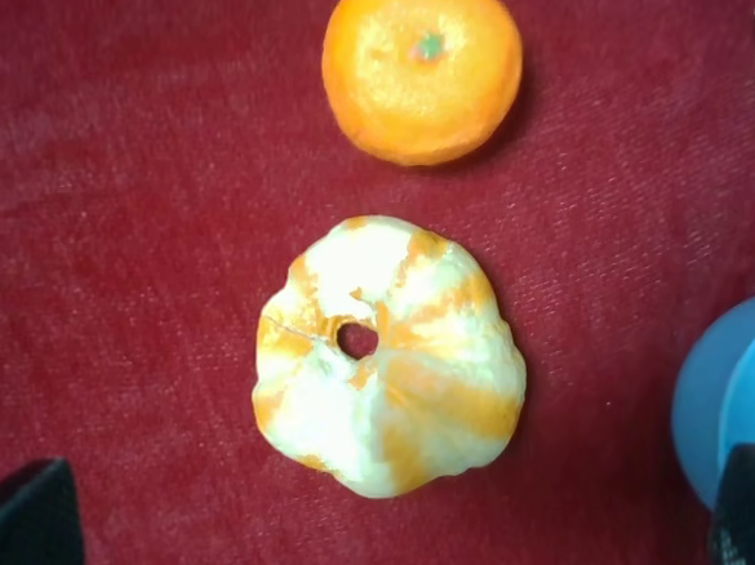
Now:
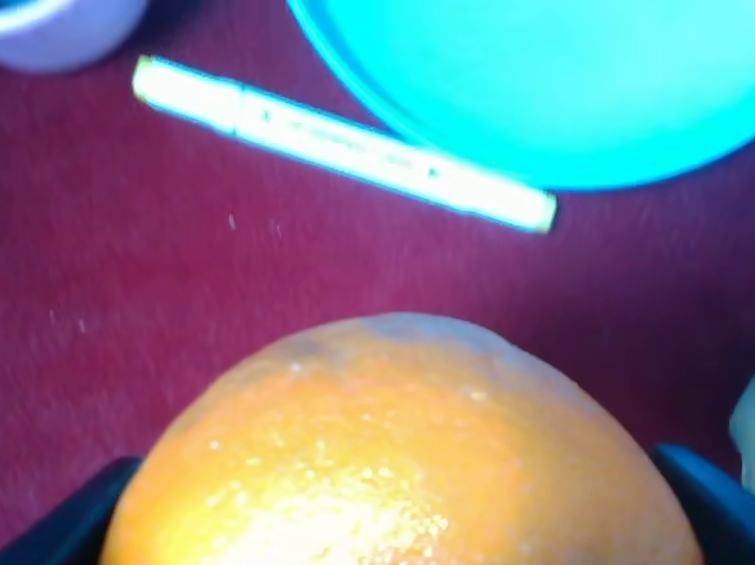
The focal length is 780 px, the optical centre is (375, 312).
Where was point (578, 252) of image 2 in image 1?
out of view
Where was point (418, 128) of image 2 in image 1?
out of view
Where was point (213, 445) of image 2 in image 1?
moved
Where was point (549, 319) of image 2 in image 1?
out of view
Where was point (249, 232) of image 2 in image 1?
out of view
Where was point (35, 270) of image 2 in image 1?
out of view
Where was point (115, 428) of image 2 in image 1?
out of view
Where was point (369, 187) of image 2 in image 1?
out of view
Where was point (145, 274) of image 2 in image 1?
out of view
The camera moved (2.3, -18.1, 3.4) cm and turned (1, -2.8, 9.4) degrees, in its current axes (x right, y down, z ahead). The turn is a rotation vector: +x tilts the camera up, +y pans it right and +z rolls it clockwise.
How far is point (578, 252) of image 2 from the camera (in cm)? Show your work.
Match in image 1: out of view, so can't triangulate
Estimated depth ≈ 29.0 cm
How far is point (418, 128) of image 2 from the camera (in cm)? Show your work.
Match in image 1: out of view, so can't triangulate
Estimated depth ≈ 26.5 cm
